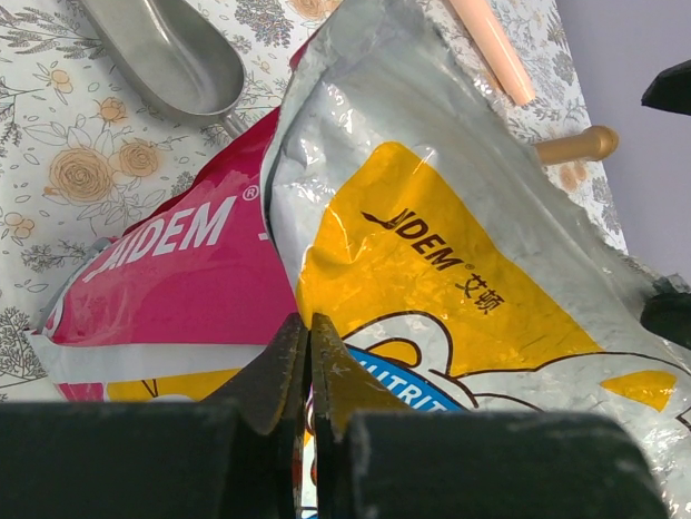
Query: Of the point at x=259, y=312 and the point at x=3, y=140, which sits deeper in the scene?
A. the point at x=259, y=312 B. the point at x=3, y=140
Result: B
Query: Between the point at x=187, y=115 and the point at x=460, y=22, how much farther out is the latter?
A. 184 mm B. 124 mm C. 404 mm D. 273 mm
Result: D
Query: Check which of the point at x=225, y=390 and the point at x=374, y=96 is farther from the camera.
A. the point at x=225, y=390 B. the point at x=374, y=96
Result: B
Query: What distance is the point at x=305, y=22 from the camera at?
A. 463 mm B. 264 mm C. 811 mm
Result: A
